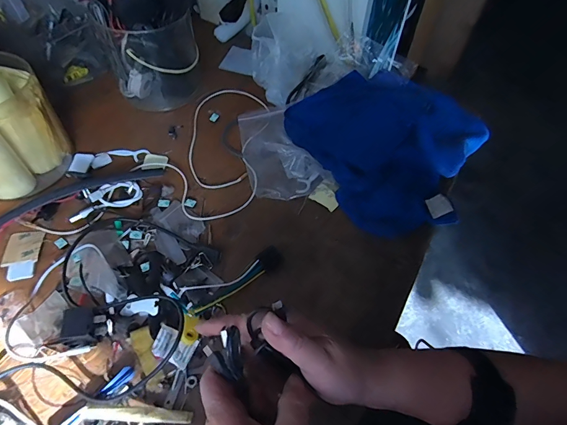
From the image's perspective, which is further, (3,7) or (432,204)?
(3,7)

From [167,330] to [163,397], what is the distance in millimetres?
58

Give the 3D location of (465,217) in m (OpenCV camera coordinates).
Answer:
(0.708, 0.021, 1.412)

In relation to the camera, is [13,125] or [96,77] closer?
[13,125]

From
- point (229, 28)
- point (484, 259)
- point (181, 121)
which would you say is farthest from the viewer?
point (484, 259)

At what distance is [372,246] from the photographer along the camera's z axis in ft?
1.398

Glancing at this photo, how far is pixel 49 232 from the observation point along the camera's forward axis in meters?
0.433

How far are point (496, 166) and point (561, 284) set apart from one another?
1.622 ft

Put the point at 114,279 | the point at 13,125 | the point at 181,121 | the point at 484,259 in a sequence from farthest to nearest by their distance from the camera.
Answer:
the point at 484,259
the point at 181,121
the point at 13,125
the point at 114,279

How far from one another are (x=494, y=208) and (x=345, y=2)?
3.961 ft

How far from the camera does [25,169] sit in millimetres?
454

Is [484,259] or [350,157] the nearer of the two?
[350,157]

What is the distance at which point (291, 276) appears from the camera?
405 mm

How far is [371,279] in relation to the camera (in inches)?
15.77

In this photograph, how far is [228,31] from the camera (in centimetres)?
65.6

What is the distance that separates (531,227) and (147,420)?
5.039ft

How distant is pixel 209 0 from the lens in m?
0.662

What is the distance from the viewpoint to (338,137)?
0.465 metres

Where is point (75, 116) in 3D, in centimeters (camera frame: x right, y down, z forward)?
(-30.1, -14.0, 53.7)

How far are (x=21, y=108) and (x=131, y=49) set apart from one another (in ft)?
0.483

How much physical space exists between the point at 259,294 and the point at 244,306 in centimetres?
2.0

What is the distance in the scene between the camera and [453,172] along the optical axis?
1.523ft

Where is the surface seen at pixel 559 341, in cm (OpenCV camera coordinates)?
(85.1, 39.8, 111.0)
